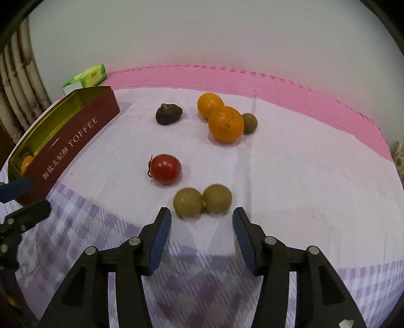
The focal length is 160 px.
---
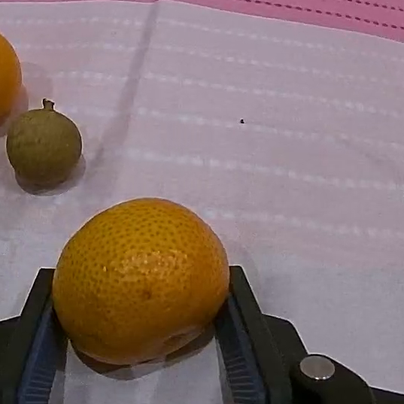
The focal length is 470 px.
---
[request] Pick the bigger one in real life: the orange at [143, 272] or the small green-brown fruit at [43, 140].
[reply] orange
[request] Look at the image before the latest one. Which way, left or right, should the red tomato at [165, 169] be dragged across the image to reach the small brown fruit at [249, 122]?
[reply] right
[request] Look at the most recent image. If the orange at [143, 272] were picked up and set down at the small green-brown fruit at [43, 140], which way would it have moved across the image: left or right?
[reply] left
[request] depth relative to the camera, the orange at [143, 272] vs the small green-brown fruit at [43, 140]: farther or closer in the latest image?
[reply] closer
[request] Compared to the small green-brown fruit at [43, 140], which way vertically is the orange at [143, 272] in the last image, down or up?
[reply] down
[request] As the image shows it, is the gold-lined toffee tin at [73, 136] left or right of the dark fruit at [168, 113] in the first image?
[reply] left
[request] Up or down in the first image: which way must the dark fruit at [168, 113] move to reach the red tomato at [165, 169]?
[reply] down
